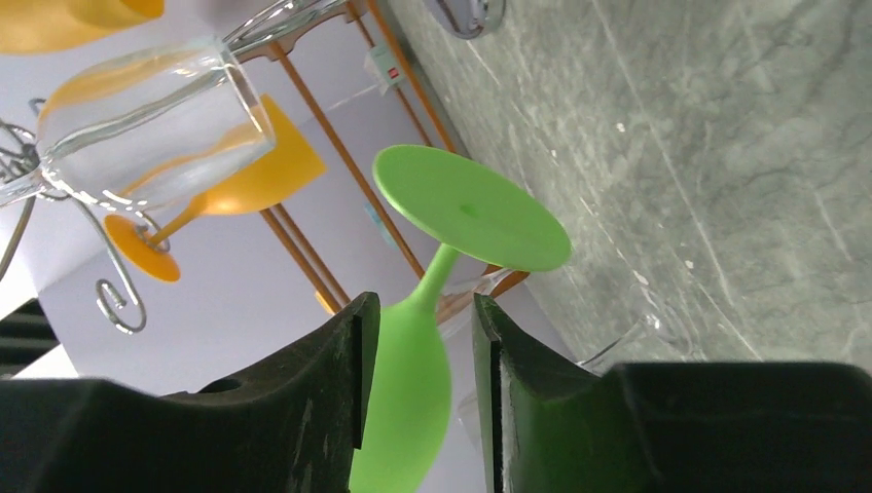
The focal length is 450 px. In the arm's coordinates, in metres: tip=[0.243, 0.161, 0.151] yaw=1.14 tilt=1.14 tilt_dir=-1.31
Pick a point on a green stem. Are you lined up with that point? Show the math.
Green stem: pixel (425, 295)
Spot straight below the gripper: (528, 239)
Gap right in the image ≈ -0.001 m
Gap up in the image ≈ -0.024 m
Image right, in the arm's axes = (cos(yaw), sin(yaw)) = (cos(1.14), sin(1.14)) = (0.418, 0.909)
Image up, in the arm's axes = (-sin(yaw), cos(yaw)) = (-0.909, 0.418)
Move = gap right × image right + gap up × image up = -0.001 × (0.418, 0.909) + (-0.024) × (-0.909, 0.418) = (0.021, -0.011) m
Goal = tip + move = (0.243, 0.161) + (0.021, -0.011) = (0.264, 0.150) m
Length of the move = √(0.021² + (-0.011)²) = 0.024 m
Lined up (within 0.02 m)? 0.024 ≥ 0.02, so no
